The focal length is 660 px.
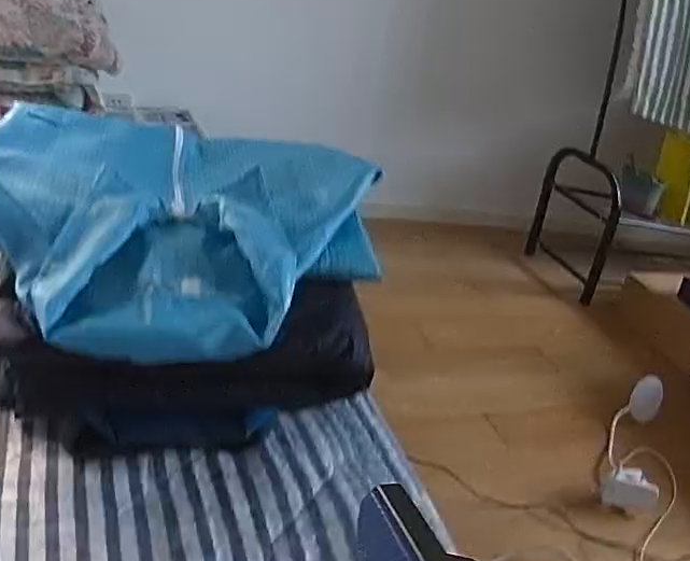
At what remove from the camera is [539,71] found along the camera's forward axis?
2.006m

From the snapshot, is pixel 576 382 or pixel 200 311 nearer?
pixel 200 311

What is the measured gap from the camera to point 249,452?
0.517 meters

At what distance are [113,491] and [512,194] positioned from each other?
1.916 meters

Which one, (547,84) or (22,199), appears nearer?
(22,199)

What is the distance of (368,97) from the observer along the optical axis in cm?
182.2

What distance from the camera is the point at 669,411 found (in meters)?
1.389

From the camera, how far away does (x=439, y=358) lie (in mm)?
1357

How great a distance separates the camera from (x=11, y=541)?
38.4 centimetres

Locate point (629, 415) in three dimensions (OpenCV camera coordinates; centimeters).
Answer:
(62.8, 27.0, 133.6)

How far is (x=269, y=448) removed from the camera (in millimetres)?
528

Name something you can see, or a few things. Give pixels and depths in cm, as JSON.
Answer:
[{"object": "dark folded clothes", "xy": [182, 381], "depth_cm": 45.3}, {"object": "blue garment", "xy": [171, 241], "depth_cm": 46.7}]

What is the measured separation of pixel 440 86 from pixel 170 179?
4.990 feet

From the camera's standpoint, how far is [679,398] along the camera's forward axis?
145.1 cm

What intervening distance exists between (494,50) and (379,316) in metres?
0.977

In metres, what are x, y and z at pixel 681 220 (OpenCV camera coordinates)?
(1.174, -0.218, 2.084)

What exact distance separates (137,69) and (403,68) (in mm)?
739

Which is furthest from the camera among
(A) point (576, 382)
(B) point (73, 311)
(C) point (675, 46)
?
(C) point (675, 46)
